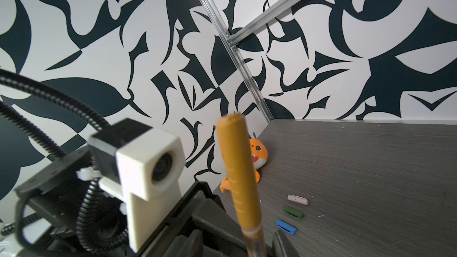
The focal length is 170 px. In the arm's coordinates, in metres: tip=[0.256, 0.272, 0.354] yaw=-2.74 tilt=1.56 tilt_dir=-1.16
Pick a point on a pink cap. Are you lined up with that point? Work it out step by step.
Pink cap: pixel (300, 199)
Where the gripper would land if it went straight down: (250, 253)
Gap right in the image ≈ 0.004 m
Gap up in the image ≈ 0.289 m
Image right, in the arm's axes = (cos(yaw), sin(yaw)) = (cos(-2.74), sin(-2.74)) = (-0.920, -0.391)
Image up, in the arm's axes = (-sin(yaw), cos(yaw)) = (0.391, -0.920)
Move = gap right × image right + gap up × image up = 0.004 × (-0.920, -0.391) + 0.289 × (0.391, -0.920) = (0.109, -0.267) m
Goal = tip + move = (0.256, 0.272) + (0.109, -0.267) = (0.365, 0.005) m
Distance to move = √(0.109² + (-0.267)²) = 0.288 m
Lined up (within 0.02 m)? 0.288 ≥ 0.02, so no
